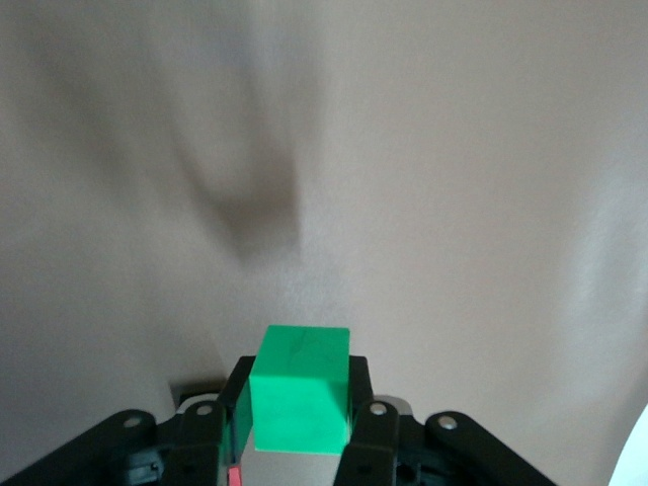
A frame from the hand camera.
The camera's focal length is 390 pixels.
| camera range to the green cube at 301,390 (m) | 0.128 |
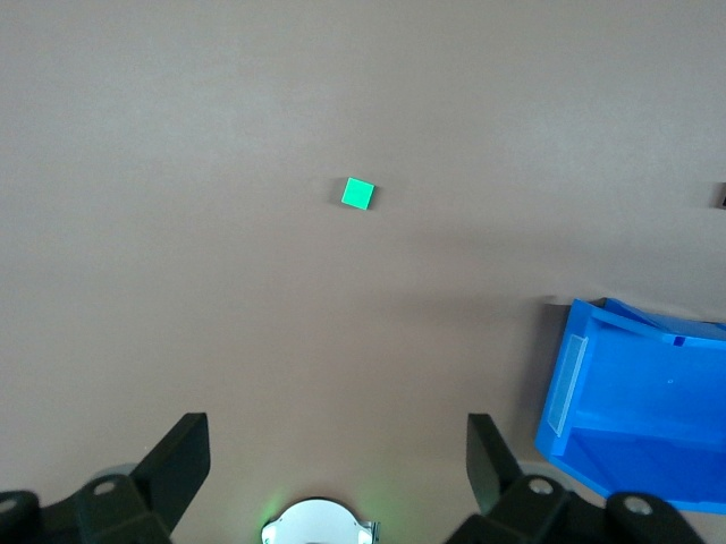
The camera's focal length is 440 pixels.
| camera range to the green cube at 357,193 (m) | 0.609 |
